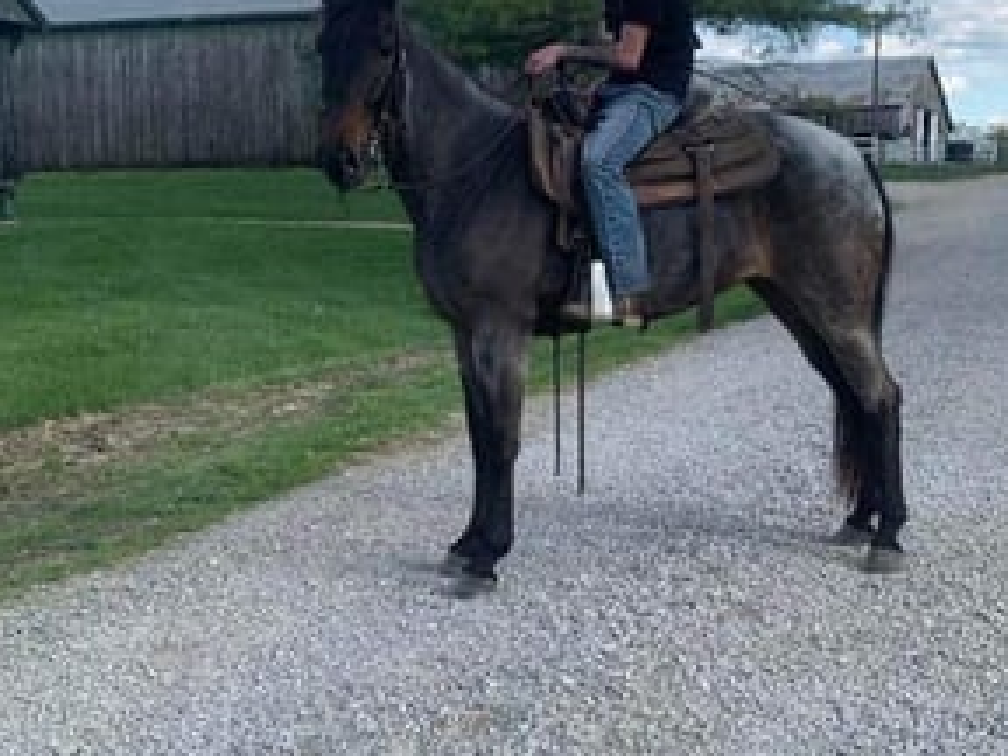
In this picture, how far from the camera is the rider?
It's about 14.4 ft away.

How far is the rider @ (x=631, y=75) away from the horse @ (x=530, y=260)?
It's about 1.9 ft.

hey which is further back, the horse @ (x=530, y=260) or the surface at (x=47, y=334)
The farther one is the surface at (x=47, y=334).

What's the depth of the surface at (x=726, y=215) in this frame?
Close to 15.1 ft.

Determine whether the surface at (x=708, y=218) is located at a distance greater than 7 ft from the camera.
Yes

